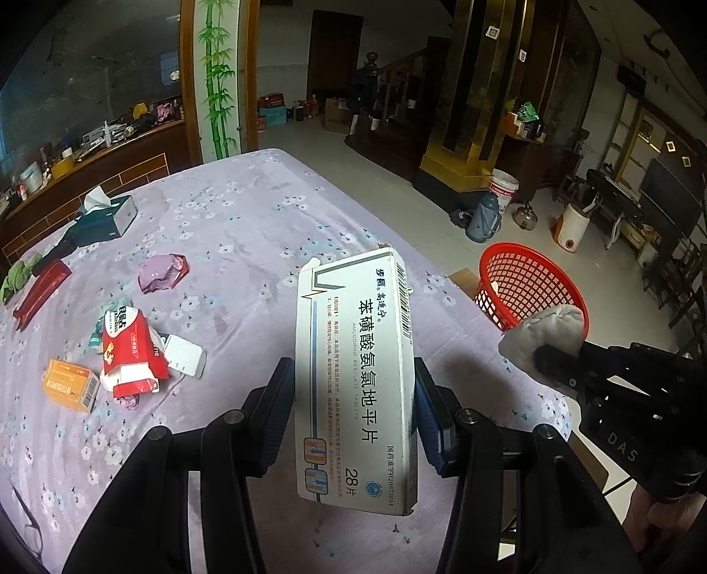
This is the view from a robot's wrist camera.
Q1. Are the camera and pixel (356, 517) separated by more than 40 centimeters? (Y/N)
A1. N

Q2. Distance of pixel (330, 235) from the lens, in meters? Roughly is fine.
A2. 0.41 meters

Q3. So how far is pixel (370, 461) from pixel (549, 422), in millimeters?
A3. 261 millimeters

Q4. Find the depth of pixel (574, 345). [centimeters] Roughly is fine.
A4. 13 centimeters

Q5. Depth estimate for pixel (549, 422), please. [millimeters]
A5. 216 millimeters

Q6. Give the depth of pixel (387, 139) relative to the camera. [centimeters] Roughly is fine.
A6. 258 centimeters

